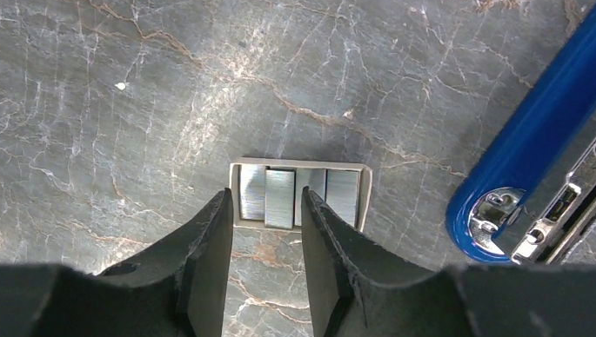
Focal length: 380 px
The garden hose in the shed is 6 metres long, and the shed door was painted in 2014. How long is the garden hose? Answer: 6 metres
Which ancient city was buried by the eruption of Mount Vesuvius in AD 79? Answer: The Roman city of Pompeii was buried by that eruption.
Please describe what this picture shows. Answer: Two black gripper fingers reach toward a small pale tray holding ridged metallic strips on a grey marbled surface, with a blue and metal object at the right.
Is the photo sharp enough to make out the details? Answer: Yes, mostly clear
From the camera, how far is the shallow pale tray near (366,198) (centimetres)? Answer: The depth is 15.9 cm.
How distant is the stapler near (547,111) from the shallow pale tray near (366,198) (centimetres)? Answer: They're about 7.3 cm apart.
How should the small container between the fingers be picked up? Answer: Grip it gently by its opposite sides and keep it level so the contents don't spill.
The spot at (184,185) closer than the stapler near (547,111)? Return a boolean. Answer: false
